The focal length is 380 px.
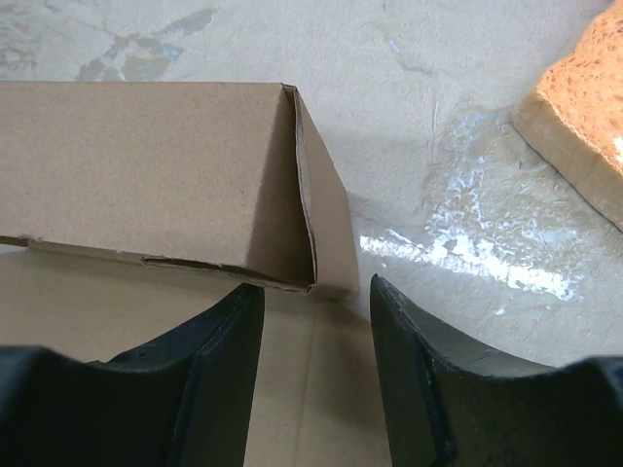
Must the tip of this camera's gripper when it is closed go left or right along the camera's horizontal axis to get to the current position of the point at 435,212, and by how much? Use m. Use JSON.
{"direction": "right", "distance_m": 0.055}

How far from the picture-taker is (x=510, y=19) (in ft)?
0.608

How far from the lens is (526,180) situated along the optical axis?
17.2 cm

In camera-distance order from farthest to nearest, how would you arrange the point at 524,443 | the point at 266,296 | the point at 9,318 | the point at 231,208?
1. the point at 9,318
2. the point at 266,296
3. the point at 231,208
4. the point at 524,443

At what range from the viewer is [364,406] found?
169 millimetres

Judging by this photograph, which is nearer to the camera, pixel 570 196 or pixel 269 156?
pixel 269 156

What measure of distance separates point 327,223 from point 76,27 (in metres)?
0.225

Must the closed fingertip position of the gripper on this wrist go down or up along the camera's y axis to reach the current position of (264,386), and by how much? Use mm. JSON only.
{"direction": "down", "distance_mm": 51}

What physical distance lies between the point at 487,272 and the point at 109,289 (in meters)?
0.189

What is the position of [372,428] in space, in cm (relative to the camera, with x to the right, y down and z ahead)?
(2.3, 8.3, 16.7)

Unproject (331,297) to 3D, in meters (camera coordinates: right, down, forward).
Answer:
(0.005, 0.025, 0.168)

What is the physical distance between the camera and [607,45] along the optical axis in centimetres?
14.4

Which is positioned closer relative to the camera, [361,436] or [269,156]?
[269,156]

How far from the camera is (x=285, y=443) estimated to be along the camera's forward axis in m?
0.173

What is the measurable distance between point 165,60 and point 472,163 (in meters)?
0.178

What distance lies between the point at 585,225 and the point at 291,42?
0.557ft

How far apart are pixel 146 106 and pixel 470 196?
138 mm

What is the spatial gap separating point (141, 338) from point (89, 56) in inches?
6.78

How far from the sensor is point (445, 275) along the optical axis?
0.172 meters

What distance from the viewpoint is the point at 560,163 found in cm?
16.2

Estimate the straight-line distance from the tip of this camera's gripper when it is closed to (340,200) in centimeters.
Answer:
3.6

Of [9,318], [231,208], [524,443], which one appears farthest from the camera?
[9,318]

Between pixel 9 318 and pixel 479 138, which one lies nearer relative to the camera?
pixel 479 138

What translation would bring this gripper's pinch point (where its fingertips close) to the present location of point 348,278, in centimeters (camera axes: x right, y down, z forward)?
(1.3, -0.2, 0.7)

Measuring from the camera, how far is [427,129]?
0.604ft

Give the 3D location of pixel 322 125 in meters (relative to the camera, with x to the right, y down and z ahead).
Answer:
(0.002, -0.058, 0.194)

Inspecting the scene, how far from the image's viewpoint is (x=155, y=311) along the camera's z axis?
7.66 inches
